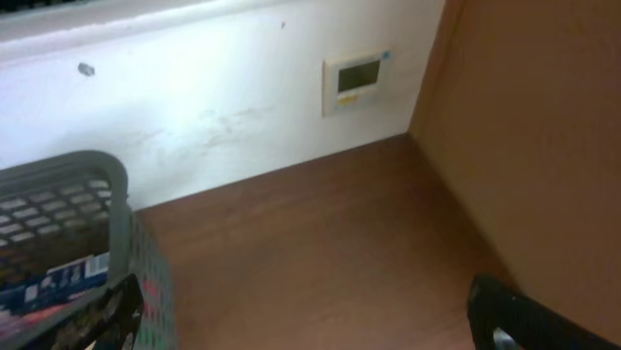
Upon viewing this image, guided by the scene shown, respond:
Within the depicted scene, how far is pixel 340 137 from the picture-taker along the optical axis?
71.4 centimetres

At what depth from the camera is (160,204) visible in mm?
683

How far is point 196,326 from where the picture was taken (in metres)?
0.539

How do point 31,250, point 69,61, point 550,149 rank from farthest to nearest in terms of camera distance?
point 31,250 → point 550,149 → point 69,61

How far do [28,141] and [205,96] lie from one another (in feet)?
0.874

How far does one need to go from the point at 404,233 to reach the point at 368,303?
0.159m

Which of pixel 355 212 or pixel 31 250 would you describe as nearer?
pixel 31 250

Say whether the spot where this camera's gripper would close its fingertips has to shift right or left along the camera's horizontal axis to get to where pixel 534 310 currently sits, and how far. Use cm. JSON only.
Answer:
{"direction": "right", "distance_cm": 4.8}

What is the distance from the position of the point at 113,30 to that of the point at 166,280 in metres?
0.393

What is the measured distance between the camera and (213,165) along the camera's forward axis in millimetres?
647

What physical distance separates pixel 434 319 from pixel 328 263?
20.3 cm

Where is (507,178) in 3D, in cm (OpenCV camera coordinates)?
(34.0, 0.7, 53.1)

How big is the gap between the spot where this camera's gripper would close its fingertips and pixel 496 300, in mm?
50

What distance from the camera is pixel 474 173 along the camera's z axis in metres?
0.606

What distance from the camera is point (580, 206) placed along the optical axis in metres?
0.423

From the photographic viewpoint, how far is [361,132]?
2.387 ft

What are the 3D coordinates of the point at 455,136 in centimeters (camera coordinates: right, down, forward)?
(29.8, -7.6, 63.1)

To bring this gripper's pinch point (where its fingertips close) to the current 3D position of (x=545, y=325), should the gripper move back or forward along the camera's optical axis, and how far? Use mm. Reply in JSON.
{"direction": "back", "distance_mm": 31}

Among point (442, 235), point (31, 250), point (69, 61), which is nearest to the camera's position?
point (69, 61)

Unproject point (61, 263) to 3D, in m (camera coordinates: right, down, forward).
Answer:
(-0.425, 0.155, 0.538)

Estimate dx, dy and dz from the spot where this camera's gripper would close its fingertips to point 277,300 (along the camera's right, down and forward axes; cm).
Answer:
(-5.3, 19.1, 46.6)

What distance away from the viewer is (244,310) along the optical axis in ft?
1.810

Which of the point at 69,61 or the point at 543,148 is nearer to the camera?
the point at 69,61

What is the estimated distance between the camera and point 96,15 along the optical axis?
14.47 inches

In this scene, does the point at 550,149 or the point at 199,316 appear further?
the point at 199,316

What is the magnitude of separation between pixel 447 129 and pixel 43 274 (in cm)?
77.2

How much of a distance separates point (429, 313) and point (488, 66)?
1.385 feet
